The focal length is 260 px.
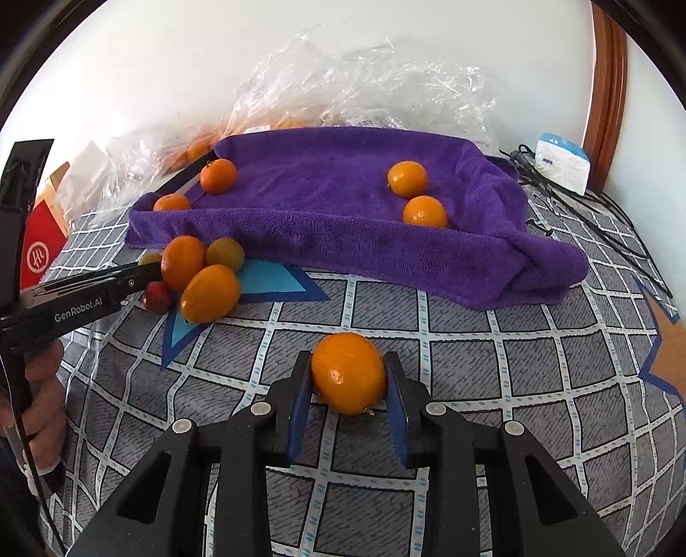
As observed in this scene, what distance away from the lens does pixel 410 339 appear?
13.4 cm

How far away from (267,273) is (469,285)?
0.13 m

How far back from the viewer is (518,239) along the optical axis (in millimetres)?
122

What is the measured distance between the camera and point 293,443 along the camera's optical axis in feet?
0.22

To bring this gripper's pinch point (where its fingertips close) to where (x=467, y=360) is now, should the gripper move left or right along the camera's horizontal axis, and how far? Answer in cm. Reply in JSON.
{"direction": "right", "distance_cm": 6.0}

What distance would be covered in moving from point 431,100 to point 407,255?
0.31m

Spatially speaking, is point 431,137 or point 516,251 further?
point 431,137

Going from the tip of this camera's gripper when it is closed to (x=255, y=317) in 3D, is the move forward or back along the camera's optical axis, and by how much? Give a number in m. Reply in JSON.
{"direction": "forward", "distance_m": 0.020}

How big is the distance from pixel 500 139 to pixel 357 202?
37.4cm

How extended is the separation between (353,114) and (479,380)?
350 millimetres

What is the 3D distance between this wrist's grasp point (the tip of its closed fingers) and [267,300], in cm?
6.5

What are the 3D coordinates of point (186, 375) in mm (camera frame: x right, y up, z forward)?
(-90, -47, 121)

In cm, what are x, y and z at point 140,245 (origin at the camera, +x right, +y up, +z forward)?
(-21.2, 4.7, 20.6)

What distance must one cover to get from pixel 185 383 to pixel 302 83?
17.13 inches

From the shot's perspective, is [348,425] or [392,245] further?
[392,245]

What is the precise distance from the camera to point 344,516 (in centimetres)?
7.7

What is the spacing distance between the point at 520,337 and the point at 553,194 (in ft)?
0.79

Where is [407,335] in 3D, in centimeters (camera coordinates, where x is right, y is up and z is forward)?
(3.1, -2.3, 13.6)

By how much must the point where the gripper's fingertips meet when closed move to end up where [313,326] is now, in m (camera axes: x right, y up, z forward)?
(-0.020, 0.017, 0.014)

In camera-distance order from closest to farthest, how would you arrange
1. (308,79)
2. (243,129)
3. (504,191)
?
(504,191) → (308,79) → (243,129)

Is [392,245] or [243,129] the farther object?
[243,129]

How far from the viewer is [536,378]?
10.8cm

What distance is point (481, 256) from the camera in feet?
0.42

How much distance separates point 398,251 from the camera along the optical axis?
5.74 inches

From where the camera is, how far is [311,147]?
0.970ft

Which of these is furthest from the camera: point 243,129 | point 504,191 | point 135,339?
point 243,129

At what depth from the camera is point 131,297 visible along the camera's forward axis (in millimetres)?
162
